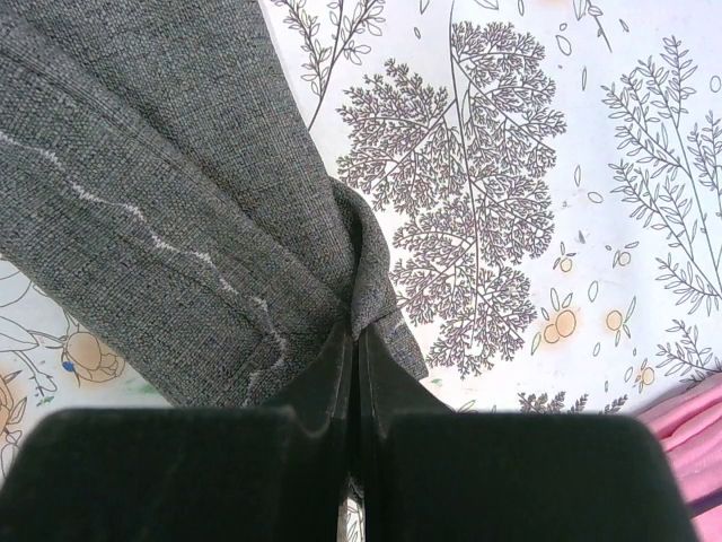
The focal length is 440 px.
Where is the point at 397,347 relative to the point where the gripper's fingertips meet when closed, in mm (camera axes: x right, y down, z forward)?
(14, 6, 7)

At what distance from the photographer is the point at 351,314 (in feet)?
0.457

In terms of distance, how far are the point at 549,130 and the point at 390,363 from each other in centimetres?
12.0

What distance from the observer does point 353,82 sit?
0.151 metres

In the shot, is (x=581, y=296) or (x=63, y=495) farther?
(x=581, y=296)

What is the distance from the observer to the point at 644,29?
0.173m

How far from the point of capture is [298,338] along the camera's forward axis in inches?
5.55

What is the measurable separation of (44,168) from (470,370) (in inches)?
6.14

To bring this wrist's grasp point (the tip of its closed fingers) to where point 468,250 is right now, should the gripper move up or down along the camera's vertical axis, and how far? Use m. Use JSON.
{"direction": "up", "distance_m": 0.029}

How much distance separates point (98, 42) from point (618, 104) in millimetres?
184

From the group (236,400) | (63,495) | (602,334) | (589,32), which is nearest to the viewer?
(63,495)

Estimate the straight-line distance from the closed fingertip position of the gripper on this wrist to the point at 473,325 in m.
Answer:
0.051

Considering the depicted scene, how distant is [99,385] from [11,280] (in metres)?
0.042

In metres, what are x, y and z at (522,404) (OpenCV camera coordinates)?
(0.067, 0.054, 0.183)

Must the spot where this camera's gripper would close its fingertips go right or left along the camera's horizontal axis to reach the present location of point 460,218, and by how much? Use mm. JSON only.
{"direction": "right", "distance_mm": 39}

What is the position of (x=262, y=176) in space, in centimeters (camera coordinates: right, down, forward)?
(-3.1, -3.1, 13.7)

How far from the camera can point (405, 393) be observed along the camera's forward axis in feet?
0.282

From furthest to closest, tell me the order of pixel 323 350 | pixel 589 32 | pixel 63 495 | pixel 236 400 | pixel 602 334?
1. pixel 602 334
2. pixel 589 32
3. pixel 236 400
4. pixel 323 350
5. pixel 63 495

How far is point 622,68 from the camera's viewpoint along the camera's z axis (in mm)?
173

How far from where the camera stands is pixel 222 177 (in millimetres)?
134

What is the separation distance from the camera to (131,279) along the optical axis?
0.128 m

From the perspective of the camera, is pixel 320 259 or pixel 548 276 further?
pixel 548 276

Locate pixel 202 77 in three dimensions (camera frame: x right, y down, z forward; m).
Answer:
(-0.047, -0.059, 0.130)

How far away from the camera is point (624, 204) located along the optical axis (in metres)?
0.182

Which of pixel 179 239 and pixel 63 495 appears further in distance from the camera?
pixel 179 239

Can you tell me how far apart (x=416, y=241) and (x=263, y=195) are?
58mm

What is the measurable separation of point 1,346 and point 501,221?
6.89 inches
